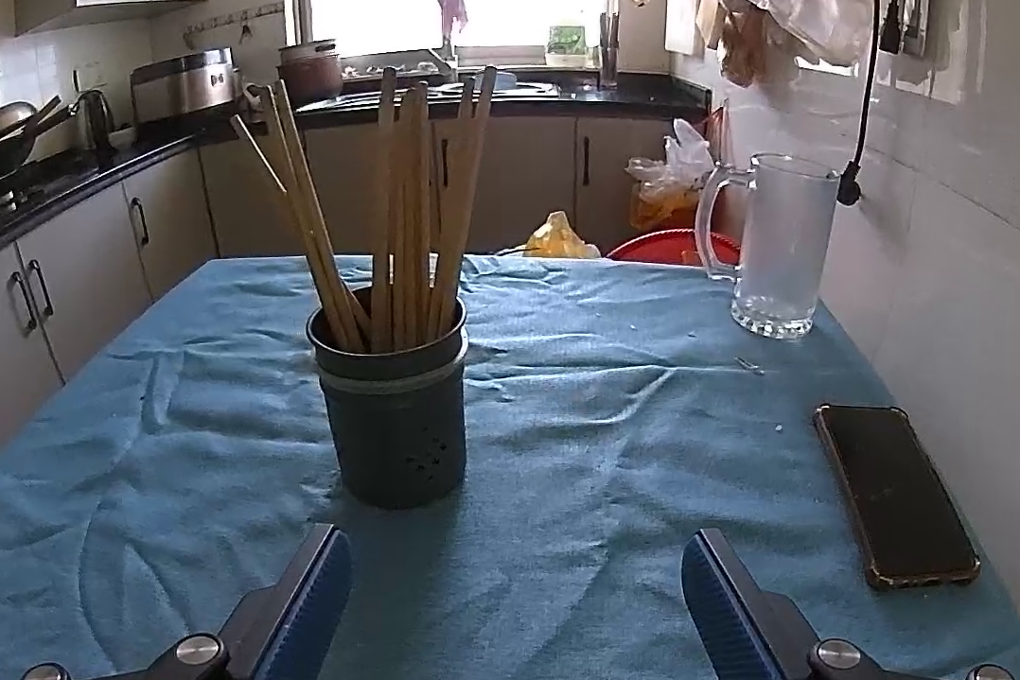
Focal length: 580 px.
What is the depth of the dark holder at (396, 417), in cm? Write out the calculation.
True size ≈ 7.1 cm
Edge pixels: (326, 411), (463, 402)
Size in pixels = √((463 − 326)² + (411 − 402)²) = 137 px
Depth = focal length × true size / size in pixels = 580 × 7.1 / 137 = 30.1 cm
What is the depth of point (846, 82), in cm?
61.4
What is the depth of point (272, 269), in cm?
61.2
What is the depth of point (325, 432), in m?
0.371
